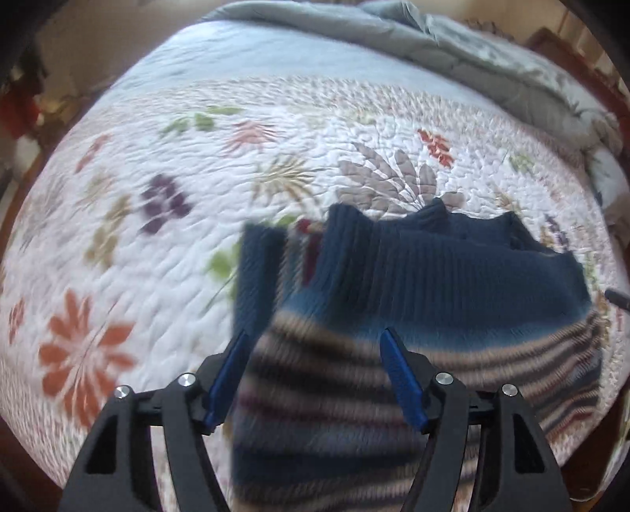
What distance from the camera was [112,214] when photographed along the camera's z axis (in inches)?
8.16

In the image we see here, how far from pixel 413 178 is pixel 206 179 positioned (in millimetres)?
244

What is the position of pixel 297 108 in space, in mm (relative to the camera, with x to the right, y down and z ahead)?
(-25, -249, 323)

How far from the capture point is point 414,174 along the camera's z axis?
0.874 feet

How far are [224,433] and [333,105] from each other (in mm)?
445

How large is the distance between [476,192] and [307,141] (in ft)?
0.785

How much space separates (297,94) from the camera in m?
0.348

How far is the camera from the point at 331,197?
0.237 meters

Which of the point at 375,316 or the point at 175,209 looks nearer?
the point at 375,316

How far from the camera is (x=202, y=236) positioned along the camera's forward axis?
0.210 meters

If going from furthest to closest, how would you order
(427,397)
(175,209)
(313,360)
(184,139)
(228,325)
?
(184,139) > (175,209) > (228,325) > (313,360) > (427,397)

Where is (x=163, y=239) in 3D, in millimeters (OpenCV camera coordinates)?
(-148, -26, 203)

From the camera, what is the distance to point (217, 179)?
0.241 m

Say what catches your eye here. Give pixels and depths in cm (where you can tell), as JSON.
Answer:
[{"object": "grey duvet", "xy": [432, 36]}, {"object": "knitted sweater", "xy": [432, 283]}, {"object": "floral quilt", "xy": [157, 177], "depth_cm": 23.6}]

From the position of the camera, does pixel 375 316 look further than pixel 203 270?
No

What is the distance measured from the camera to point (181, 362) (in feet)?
0.525

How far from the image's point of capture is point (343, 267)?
0.546ft

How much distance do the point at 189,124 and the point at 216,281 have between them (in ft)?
0.900
